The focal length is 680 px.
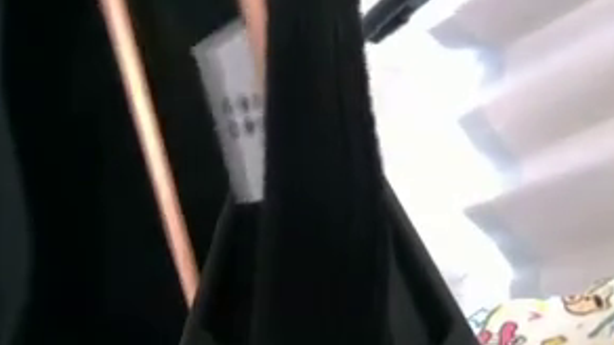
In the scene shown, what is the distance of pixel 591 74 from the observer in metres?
1.173

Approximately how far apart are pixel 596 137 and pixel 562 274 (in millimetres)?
259

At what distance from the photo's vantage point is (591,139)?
3.893 ft

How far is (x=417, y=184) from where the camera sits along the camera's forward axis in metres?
1.356

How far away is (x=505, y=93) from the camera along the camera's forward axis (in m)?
1.337

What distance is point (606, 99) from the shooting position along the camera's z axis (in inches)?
45.76

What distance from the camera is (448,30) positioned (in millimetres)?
1427

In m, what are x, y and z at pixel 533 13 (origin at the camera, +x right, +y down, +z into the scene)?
(0.415, -0.294, 1.288)

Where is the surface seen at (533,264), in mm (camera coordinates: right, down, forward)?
(426, 173, 1334)

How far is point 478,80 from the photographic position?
1415 millimetres

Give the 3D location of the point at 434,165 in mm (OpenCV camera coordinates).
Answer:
(251, -15, 1384)

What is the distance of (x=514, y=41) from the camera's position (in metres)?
1.352

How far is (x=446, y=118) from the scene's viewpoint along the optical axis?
1419 millimetres
